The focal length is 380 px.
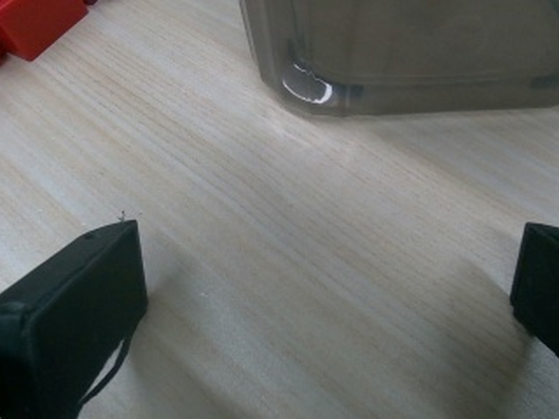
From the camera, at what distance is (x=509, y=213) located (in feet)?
0.34

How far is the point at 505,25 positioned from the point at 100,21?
15.3 centimetres

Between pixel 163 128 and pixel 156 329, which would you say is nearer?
pixel 156 329

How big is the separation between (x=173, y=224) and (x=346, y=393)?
62mm

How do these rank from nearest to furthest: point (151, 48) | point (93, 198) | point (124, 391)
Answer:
point (124, 391) < point (93, 198) < point (151, 48)

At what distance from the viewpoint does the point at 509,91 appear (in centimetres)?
12.3

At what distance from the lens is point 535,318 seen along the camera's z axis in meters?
0.08

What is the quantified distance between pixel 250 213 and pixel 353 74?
6.1cm

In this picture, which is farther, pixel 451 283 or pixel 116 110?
pixel 116 110

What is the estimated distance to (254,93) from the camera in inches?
5.03

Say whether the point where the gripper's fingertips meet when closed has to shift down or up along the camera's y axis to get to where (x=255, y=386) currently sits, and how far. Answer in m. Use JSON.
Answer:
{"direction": "down", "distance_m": 0.034}

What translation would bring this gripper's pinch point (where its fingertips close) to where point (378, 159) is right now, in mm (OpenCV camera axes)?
(17, -22, 2)

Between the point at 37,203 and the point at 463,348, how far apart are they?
0.397ft

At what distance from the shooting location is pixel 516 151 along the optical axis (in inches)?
4.51

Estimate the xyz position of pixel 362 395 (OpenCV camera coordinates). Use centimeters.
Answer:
(1.9, 4.2, 8.6)

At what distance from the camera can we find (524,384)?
0.280ft

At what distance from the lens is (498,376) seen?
0.09 meters

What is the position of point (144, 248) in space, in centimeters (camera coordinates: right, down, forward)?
(-3.6, 1.1, 10.4)

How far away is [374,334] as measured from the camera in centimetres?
9.1

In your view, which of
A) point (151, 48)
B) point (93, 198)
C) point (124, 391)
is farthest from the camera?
point (151, 48)

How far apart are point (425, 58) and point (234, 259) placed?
0.316 feet

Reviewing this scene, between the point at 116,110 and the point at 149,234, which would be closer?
the point at 149,234

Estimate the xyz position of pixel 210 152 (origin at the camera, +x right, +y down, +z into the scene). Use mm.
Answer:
(-21, -17, 117)

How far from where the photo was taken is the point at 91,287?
0.214ft

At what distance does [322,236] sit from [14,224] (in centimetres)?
8.6

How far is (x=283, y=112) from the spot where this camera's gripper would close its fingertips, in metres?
0.04

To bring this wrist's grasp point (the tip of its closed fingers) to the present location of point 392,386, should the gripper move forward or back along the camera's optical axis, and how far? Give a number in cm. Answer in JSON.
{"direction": "back", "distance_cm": 2.6}
